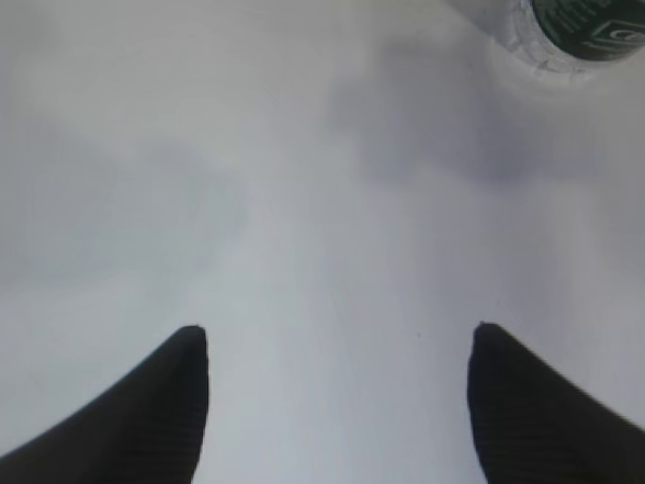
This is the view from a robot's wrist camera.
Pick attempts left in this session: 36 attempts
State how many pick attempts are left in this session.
36 attempts
Say how far the surface at (191, 136) is from the surface at (621, 127). Use centimeters.
It comes to 20.5 cm.
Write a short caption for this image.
Gripper over a mostly bare pale surface
From where the camera sits, does the bottle at (575, 21) lie nearer than the surface at (242, 54)?
Yes
If you measured straight from the bottle at (575, 21) to the surface at (41, 348) with a ruler, what would you get (centimeters)?
They're about 27.3 cm apart.
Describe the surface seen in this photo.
It is a smooth, pale whitish-grey surface with soft shadows on it.
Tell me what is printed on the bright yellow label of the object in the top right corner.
The label is dark green, not yellow, with a partly visible white marking.
